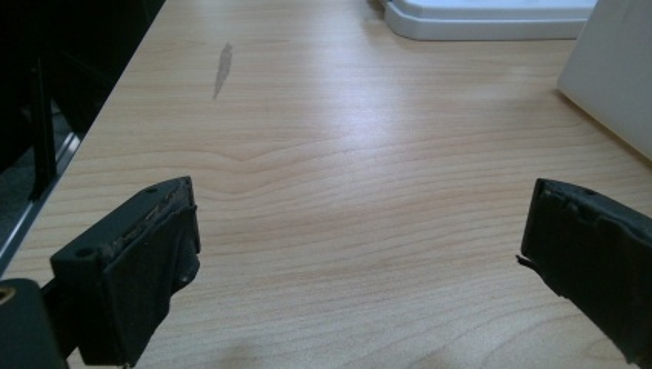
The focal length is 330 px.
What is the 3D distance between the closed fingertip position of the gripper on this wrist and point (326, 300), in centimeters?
4.5

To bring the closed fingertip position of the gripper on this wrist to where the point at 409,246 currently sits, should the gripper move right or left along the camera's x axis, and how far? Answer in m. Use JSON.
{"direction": "right", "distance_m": 0.026}

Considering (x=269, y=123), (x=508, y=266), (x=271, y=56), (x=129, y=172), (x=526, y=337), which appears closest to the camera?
(x=526, y=337)

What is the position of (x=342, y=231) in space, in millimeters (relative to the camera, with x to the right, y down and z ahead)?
(7, 21, 149)

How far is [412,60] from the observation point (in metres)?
0.280

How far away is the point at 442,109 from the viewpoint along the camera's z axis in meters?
0.226

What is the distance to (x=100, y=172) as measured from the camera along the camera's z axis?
0.169 meters

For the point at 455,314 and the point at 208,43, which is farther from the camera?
the point at 208,43

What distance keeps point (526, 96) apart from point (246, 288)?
0.781 ft

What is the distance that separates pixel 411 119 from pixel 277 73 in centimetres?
10.8

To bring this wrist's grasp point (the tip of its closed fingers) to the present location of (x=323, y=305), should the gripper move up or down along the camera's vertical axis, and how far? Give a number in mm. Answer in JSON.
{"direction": "down", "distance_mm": 43}

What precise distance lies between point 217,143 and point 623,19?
0.800 feet

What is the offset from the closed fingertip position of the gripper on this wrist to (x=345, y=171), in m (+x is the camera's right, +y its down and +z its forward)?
(0.000, -0.009, 0.066)

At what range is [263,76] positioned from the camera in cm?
25.0

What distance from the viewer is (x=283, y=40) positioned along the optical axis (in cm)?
29.8

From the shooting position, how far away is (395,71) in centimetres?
26.5

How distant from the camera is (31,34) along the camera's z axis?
1.975 ft

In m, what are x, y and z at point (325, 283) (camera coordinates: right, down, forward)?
(0.000, 0.039, 0.130)

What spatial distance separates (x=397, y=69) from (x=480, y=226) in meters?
0.159

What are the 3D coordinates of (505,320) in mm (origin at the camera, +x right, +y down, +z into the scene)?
(66, 50, 122)

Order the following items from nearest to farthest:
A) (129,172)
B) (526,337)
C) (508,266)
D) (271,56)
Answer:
(526,337)
(508,266)
(129,172)
(271,56)

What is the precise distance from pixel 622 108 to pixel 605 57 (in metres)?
0.034

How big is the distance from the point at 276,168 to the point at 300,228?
43mm

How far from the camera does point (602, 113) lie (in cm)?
21.2

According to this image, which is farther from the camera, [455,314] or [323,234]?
[323,234]

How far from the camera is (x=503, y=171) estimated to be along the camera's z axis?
7.20 inches

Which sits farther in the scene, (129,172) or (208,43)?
(208,43)
